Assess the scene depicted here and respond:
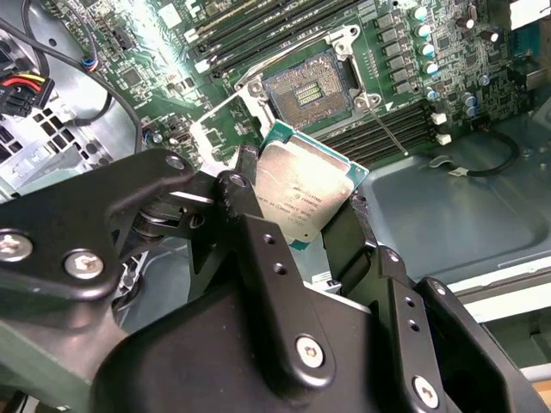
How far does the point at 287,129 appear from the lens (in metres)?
0.134

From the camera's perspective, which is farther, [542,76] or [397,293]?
[542,76]

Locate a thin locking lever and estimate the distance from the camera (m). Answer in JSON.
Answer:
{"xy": [387, 132], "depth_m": 0.289}

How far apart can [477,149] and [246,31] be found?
0.204 m

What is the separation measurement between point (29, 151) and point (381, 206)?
0.916 feet

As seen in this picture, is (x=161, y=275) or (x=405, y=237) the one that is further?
(x=161, y=275)

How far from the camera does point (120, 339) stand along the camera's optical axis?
62mm

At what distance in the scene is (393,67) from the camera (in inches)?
10.04

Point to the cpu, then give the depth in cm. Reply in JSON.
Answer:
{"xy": [306, 188], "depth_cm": 14.5}

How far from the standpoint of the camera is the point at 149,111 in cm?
28.5

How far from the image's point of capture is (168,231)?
4.09 inches

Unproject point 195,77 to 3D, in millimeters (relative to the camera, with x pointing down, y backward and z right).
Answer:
(-101, -269, -62)

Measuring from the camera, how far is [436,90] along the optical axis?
26.8 cm

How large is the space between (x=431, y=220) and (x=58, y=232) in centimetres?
23.8

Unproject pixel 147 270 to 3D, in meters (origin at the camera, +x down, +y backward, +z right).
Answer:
(0.070, -0.362, -0.135)

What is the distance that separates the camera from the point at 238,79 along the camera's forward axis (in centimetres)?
26.9

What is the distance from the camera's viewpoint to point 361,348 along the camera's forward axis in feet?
0.262

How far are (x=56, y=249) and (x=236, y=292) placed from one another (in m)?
0.036

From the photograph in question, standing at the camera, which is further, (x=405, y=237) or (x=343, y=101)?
(x=343, y=101)
